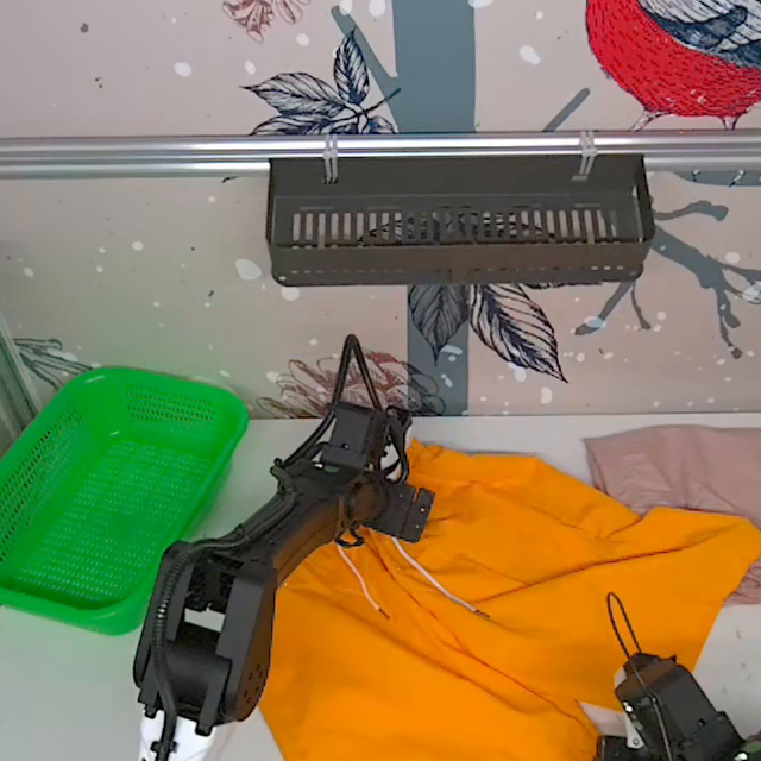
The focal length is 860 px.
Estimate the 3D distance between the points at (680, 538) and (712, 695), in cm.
18.3
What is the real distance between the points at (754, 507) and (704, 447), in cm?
11.1
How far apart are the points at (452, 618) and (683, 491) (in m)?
0.360
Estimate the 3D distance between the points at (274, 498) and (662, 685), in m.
0.377
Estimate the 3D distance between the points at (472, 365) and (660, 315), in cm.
25.8
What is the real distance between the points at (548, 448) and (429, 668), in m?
0.397
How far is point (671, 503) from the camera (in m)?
1.093
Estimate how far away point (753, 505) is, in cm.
109.0
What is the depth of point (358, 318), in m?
1.146
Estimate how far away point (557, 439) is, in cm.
121.6
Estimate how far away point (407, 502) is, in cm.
103.0
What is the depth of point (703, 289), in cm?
111.3
